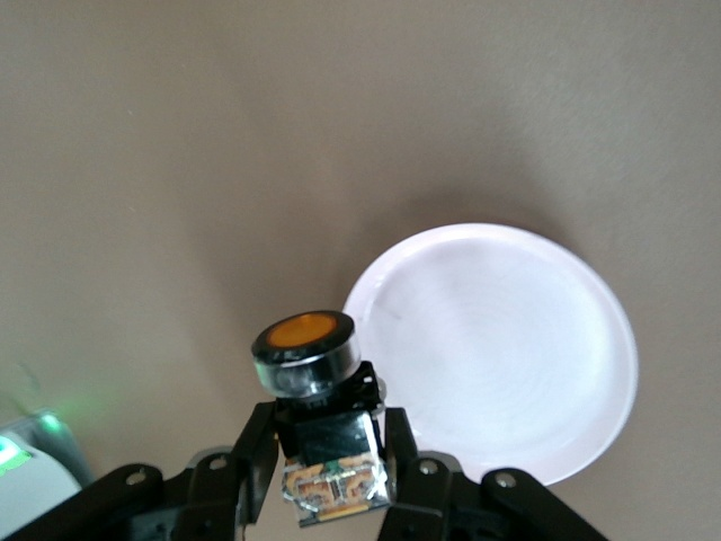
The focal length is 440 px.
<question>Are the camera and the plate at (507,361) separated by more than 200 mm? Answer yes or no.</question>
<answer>yes</answer>
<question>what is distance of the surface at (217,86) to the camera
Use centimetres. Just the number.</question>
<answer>32</answer>
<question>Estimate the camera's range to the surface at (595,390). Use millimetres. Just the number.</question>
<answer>269</answer>
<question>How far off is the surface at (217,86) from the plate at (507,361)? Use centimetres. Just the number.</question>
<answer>28</answer>
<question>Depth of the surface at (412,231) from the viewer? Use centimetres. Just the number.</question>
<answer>29</answer>
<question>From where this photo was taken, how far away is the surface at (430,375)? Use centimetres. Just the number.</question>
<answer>31</answer>
